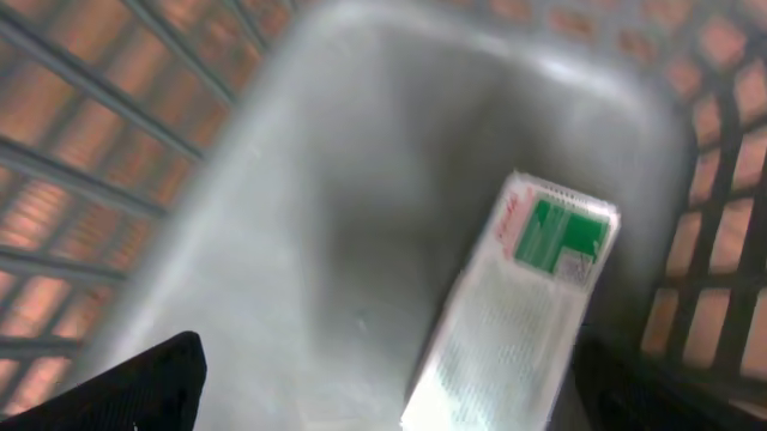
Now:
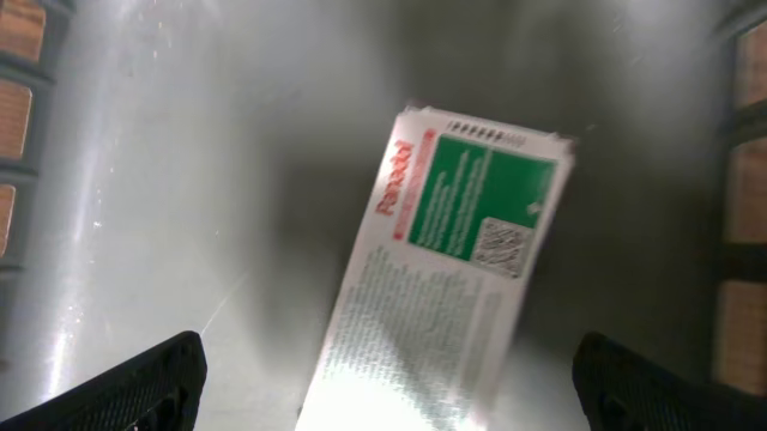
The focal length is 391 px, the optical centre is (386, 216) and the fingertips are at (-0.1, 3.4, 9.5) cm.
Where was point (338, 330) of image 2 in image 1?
[461, 314]
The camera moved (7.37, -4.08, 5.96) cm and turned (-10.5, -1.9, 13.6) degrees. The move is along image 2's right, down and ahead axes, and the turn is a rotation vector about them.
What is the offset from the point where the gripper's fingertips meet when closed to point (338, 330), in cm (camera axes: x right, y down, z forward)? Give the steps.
Same point in image 1: (461, 314)
Lens distortion: small
Without the rotation = (461, 314) rotated by (10.5, 1.9, -13.6) degrees = (485, 220)
Disparity in x = 485 − 338 = 147 px
Pixels from centre = 485 − 386 = 99 px
Depth = (focal length × move right − pixels from centre × move ahead) ÷ disparity = (391 × 7.37 − 99 × 5.96) ÷ 147 = (2881.67 − 590.04) ÷ 147 = 2291.63 ÷ 147 = 15.6 cm
Right of the camera = (x − centre x) × depth ÷ focal length = (338 − 386) × 15.6 ÷ 391 = -1.9 cm
Down from the camera = (y − centre y) × depth ÷ focal length = (330 − 216) × 15.6 ÷ 391 = 4.5 cm
Offset = (right, down, depth) − fingertips = (-1.9, 4.5, 15.6) − (-0.1, 3.4, 9.5) = (-1.8, 1.1, 6.1) cm
Between the fingers? no
